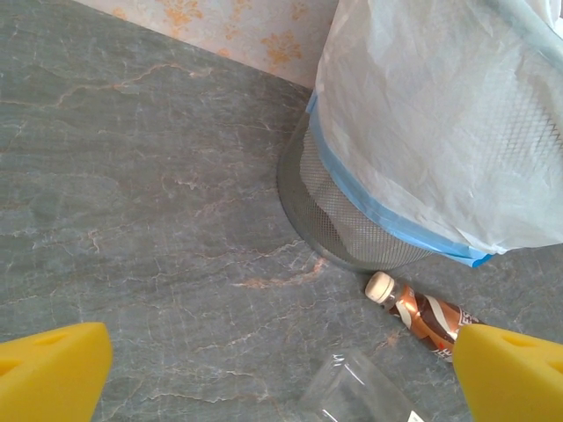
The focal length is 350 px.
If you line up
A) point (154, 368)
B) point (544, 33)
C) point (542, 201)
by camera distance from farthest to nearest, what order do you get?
1. point (154, 368)
2. point (542, 201)
3. point (544, 33)

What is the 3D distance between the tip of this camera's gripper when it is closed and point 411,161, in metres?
0.175

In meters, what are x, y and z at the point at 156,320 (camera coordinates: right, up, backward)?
(-0.105, -0.094, -0.299)

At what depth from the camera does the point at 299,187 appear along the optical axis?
0.368 meters

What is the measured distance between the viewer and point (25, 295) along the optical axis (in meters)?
0.272

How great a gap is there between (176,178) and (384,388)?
0.999 ft

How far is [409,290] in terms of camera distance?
36.8cm

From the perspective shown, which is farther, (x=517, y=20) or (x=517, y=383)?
(x=517, y=20)

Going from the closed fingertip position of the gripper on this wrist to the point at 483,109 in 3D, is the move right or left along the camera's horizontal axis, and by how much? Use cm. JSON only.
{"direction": "right", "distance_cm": 10.8}

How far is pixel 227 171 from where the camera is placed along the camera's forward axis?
0.395 meters

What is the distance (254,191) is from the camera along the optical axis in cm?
39.7

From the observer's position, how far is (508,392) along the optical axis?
74 millimetres

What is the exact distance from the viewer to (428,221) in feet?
0.847

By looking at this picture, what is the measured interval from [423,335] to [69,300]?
0.338m

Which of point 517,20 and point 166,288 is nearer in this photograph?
point 517,20

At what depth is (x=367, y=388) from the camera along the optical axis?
13.45 inches

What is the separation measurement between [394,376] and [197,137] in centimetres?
33.8

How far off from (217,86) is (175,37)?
10.0 centimetres

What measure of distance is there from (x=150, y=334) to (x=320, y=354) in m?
0.161

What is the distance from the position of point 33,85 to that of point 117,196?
5.97 inches

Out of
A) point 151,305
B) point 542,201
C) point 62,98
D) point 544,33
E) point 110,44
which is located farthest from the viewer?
point 110,44

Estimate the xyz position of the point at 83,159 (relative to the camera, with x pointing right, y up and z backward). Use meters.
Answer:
(-0.192, 0.052, -0.339)

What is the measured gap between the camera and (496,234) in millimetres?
241

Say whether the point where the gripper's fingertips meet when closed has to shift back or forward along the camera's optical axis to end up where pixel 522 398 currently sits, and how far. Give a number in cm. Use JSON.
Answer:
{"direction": "back", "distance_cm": 2.4}

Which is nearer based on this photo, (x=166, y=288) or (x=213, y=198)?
(x=166, y=288)

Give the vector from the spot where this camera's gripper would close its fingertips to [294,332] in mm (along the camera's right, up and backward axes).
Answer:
(16, -84, -246)

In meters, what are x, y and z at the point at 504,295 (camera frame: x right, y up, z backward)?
(0.312, -0.116, -0.471)
